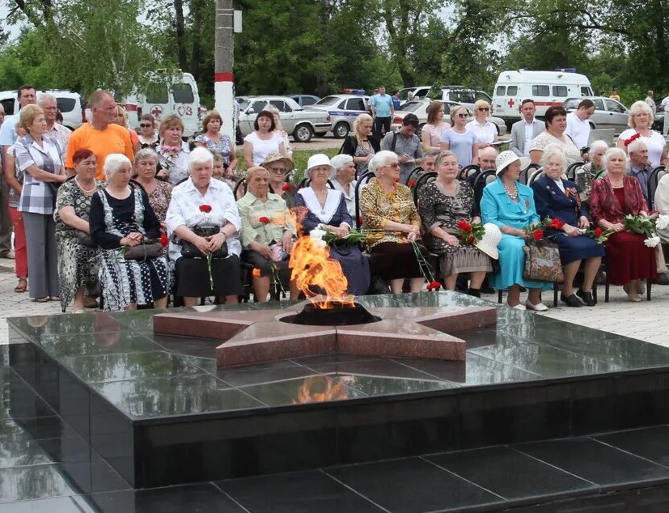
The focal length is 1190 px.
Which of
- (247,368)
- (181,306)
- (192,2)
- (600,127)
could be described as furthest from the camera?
(192,2)

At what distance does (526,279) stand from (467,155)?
3026 mm

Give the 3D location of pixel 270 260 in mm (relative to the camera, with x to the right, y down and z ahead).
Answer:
(-484, 33, 9104)

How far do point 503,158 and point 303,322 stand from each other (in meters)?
4.69

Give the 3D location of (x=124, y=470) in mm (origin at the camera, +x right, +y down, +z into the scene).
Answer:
(-762, 776, 4397)

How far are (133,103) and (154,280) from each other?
71.4 feet

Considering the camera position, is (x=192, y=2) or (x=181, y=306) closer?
(x=181, y=306)

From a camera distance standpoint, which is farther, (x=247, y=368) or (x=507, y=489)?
(x=247, y=368)

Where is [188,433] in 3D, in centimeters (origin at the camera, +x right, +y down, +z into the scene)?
(-52, 63, 431)

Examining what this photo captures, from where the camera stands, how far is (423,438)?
15.4 ft

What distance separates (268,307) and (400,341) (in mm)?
1634

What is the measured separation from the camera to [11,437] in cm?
513

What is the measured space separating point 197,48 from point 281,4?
159 inches

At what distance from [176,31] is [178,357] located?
3908 cm

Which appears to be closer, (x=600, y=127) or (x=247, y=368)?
(x=247, y=368)

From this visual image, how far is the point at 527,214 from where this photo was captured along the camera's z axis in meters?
10.2

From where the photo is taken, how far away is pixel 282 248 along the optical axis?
9152 millimetres

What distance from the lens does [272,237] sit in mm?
9278

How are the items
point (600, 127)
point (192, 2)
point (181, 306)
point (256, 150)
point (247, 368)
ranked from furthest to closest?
point (192, 2)
point (600, 127)
point (256, 150)
point (181, 306)
point (247, 368)

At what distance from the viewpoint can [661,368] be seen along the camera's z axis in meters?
5.11

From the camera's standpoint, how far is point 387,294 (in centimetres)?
782

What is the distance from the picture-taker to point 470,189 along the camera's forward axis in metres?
10.1

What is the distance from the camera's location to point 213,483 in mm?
4337
